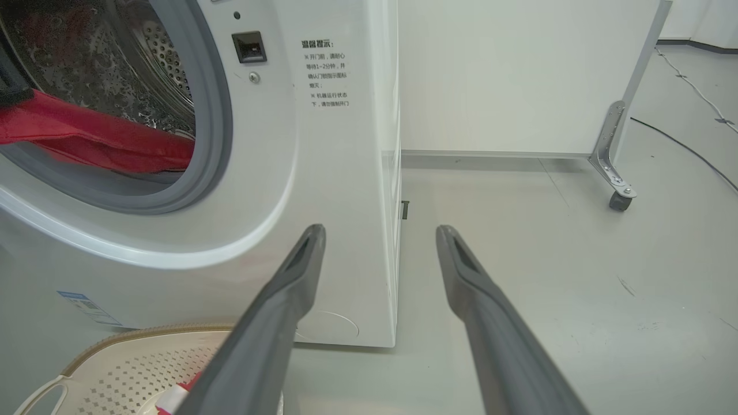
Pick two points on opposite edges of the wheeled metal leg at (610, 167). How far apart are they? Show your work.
Real span ~ 23.6 cm
Opposite edges: (605, 119), (616, 210)
Span in pixels = sqrt((616 - 605)**2 + (210 - 119)**2) = 92 px
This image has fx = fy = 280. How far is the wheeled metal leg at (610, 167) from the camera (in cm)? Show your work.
Depth = focal length * real span / span in pixels = 280 * 23.6 / 92 = 71.8 cm
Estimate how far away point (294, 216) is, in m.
0.286
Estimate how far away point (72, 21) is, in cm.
43.1
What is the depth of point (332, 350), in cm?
48.6
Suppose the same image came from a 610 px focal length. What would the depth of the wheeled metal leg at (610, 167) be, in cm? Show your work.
Depth = focal length * real span / span in pixels = 610 * 23.6 / 92 = 156.5 cm
